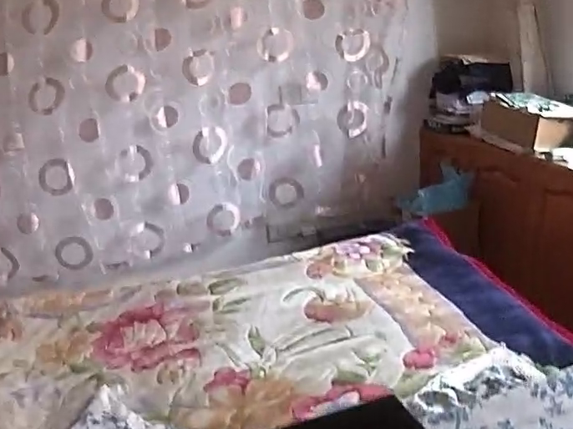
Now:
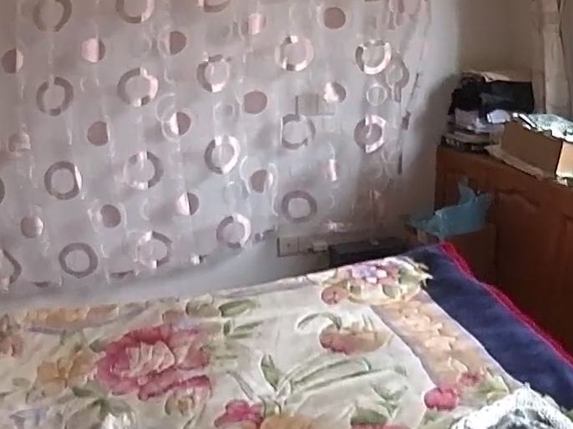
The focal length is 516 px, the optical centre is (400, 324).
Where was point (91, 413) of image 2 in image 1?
[87, 386]
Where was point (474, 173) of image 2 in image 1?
[457, 153]
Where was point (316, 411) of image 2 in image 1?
[299, 374]
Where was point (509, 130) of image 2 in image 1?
[487, 110]
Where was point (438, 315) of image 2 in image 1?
[418, 285]
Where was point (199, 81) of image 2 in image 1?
[184, 75]
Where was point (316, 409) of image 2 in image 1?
[300, 372]
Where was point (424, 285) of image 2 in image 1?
[406, 258]
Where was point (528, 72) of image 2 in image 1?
[505, 53]
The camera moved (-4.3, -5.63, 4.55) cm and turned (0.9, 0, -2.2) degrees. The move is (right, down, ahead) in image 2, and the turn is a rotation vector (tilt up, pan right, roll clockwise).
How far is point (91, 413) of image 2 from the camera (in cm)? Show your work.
In image 1: (87, 386)
Lens distortion: too large to triangulate
Estimated depth ~ 86.3 cm
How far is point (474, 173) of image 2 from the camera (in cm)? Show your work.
In image 1: (457, 153)
Lens distortion: too large to triangulate
Estimated depth ~ 205.7 cm
